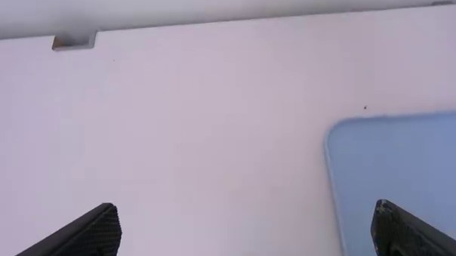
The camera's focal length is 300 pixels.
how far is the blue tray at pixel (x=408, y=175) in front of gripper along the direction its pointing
Approx. 20.2 centimeters.
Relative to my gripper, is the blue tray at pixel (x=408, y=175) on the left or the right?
The answer is right.
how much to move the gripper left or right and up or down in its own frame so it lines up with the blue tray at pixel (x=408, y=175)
Move 18.9 centimeters to the right and 14.3 centimeters down.
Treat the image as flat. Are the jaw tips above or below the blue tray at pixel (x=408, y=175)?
The jaw tips appear below the blue tray at pixel (x=408, y=175) in the image.
